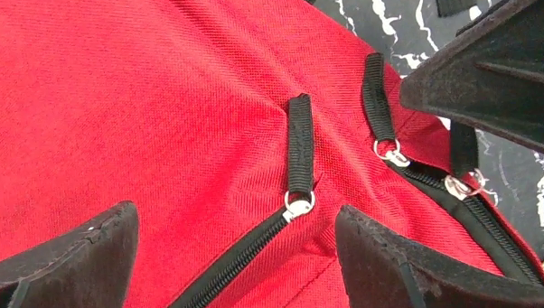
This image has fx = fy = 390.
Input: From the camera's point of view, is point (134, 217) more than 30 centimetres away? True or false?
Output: False
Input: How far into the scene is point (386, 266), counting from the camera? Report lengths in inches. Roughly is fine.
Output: Looks like 4 inches.
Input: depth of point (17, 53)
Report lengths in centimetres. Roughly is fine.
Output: Its depth is about 16 centimetres.
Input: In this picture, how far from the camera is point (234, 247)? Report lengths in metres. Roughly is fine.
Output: Point (234, 247) sits about 0.16 metres away.
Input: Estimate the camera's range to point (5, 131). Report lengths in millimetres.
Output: Depth: 165 millimetres.
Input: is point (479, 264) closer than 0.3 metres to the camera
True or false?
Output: True
